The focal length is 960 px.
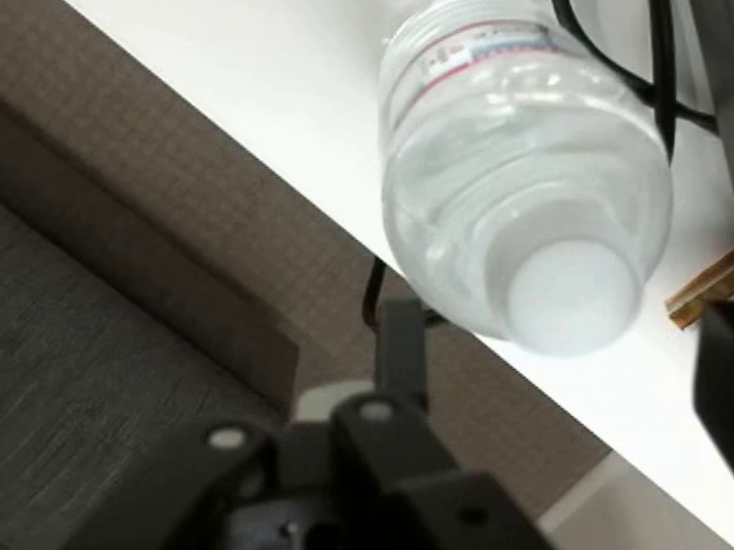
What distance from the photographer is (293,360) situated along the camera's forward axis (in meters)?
1.117

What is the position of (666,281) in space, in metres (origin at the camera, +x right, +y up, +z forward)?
(0.116, -0.003, 0.370)

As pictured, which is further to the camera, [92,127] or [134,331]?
[92,127]

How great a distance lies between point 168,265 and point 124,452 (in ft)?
0.998

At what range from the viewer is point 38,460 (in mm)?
782

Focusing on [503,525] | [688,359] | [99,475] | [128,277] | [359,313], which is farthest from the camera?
[359,313]

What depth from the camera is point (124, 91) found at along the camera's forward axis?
1.114 m

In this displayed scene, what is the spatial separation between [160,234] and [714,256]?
0.911 metres

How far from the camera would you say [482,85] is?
20.7 centimetres

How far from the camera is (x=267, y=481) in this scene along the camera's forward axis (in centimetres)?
11.5

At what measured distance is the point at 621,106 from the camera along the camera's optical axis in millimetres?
204

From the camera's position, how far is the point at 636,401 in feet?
1.281

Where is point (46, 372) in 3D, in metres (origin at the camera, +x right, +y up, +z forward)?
(-0.256, -0.078, 0.780)

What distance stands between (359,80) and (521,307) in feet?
0.585

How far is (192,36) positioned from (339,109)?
0.190ft

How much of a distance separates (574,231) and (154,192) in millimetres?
1028

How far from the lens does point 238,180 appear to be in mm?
1160

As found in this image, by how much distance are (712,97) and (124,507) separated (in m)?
0.303

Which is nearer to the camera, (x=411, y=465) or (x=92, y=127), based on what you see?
(x=411, y=465)

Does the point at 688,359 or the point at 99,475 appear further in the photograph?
the point at 99,475

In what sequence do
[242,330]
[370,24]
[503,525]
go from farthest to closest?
[242,330], [370,24], [503,525]

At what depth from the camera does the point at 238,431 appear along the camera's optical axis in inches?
4.67

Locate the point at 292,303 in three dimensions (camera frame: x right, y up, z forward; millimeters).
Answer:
(-95, -37, 1229)
